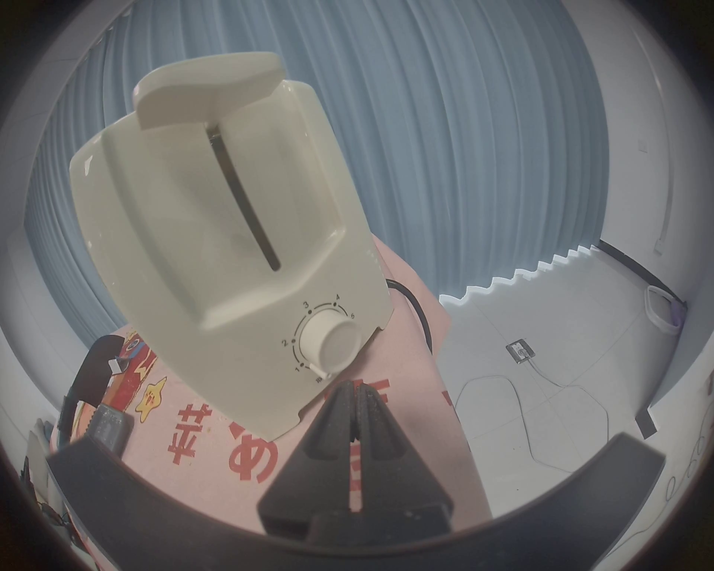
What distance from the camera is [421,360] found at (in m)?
0.114

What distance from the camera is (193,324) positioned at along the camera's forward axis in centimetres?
5.6

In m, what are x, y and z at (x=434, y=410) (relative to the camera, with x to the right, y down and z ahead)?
(0.042, 0.068, 0.088)

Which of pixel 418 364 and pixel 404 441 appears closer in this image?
pixel 404 441

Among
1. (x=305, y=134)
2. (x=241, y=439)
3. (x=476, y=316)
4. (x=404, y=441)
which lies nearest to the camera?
(x=404, y=441)

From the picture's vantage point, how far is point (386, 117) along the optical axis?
64.5 centimetres

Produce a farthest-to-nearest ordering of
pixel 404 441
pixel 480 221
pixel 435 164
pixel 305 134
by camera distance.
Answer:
1. pixel 480 221
2. pixel 435 164
3. pixel 305 134
4. pixel 404 441

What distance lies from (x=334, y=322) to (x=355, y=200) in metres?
0.065

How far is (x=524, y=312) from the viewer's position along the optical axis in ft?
2.960

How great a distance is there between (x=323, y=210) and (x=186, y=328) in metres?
0.078

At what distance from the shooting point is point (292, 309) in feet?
0.272

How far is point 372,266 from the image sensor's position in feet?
0.386

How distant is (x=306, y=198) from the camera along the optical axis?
3.31 inches

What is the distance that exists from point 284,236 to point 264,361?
56mm

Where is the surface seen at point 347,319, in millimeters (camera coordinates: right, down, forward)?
(-4, 17, 90)

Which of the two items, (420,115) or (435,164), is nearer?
(420,115)

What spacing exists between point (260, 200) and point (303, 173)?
24 millimetres

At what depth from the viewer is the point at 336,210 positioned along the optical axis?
0.308 ft

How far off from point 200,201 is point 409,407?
136 mm

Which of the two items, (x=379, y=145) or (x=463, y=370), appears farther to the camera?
(x=463, y=370)

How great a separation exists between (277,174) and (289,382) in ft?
0.320

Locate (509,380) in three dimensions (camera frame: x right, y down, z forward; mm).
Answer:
(691, 431, 675)

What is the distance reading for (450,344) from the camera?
3.102ft
